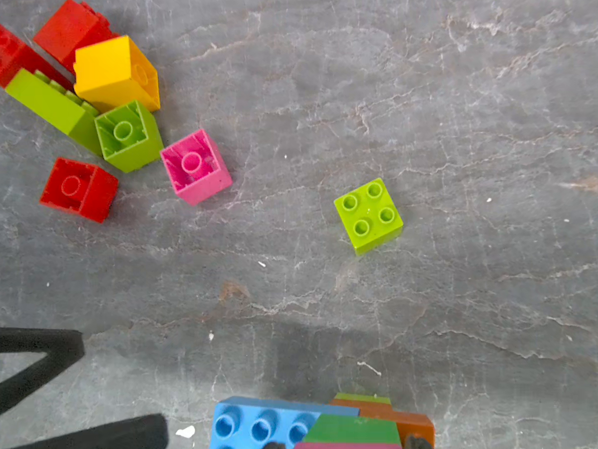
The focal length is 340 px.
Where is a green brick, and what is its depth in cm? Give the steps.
Location: (372, 221)
Opposite edges: (355, 189), (382, 243)
Span in the image = sqrt((382 - 355)^2 + (243 - 189)^2) = 60 px
Actual span: about 3.5 cm
Distance from the camera = focal length * actual span / span in the image = 340 * 3.5 / 60 = 19.8 cm
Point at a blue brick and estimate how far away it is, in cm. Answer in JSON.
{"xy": [252, 422], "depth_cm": 14.3}
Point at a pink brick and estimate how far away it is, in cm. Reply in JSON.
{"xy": [199, 175], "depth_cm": 21.6}
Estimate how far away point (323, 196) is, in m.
0.224
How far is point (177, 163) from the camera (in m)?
0.222
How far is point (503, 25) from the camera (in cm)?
23.6
